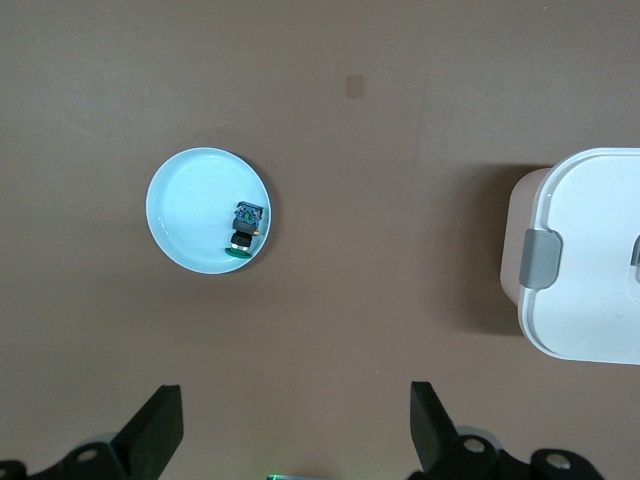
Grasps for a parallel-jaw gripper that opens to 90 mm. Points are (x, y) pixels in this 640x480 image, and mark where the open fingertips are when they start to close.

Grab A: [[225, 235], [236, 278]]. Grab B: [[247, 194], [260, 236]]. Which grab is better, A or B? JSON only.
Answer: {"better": "A", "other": "too_narrow"}

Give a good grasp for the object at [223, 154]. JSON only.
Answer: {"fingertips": [[221, 241], [234, 275]]}

